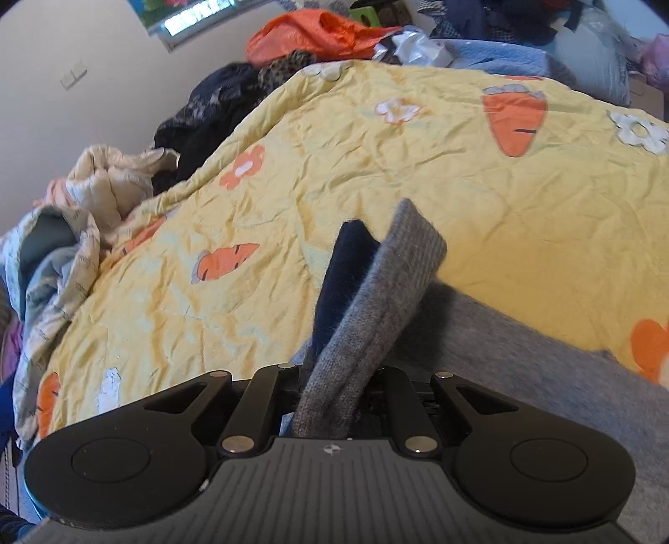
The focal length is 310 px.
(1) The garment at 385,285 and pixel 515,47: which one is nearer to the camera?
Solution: garment at 385,285
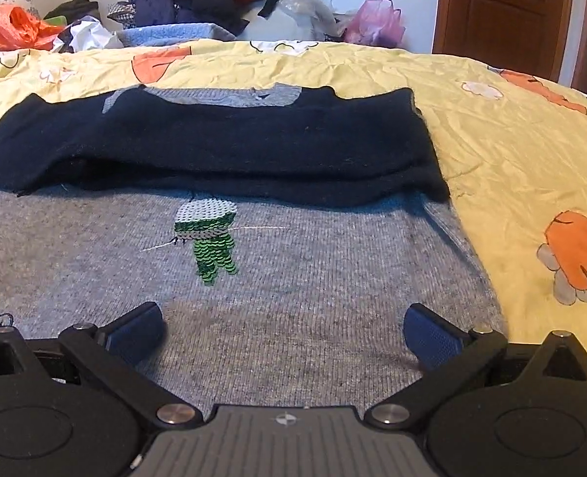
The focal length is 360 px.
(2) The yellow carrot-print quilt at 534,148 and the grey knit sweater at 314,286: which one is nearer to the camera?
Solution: grey knit sweater
